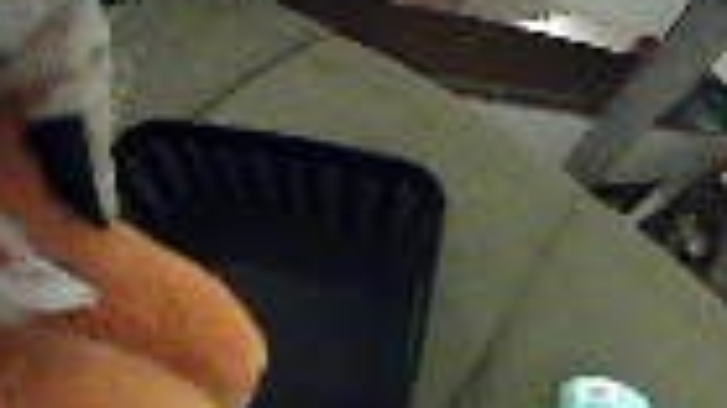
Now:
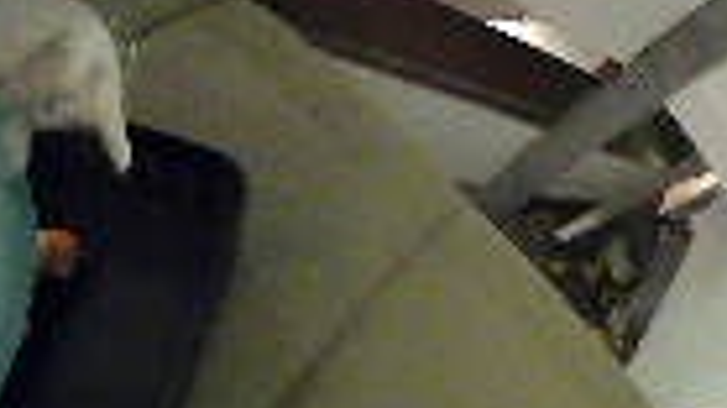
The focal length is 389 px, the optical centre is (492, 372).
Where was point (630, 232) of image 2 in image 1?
[697, 206]
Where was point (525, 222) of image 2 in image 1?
hidden
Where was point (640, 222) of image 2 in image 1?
[707, 193]
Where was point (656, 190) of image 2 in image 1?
[716, 158]
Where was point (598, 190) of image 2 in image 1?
[658, 170]
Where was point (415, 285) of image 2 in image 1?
[563, 269]
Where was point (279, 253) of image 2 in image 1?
[446, 255]
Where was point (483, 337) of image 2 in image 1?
[627, 308]
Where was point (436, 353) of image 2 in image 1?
[592, 326]
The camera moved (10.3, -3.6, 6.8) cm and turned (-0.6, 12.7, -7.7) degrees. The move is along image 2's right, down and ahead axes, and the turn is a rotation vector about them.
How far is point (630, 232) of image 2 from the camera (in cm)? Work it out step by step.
Same point in image 1: (697, 206)
Lens distortion: too large to triangulate
Depth ≈ 546.8 cm
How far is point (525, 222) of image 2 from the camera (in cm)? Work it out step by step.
Same point in image 1: hidden, so can't triangulate
Depth ≈ 553.4 cm
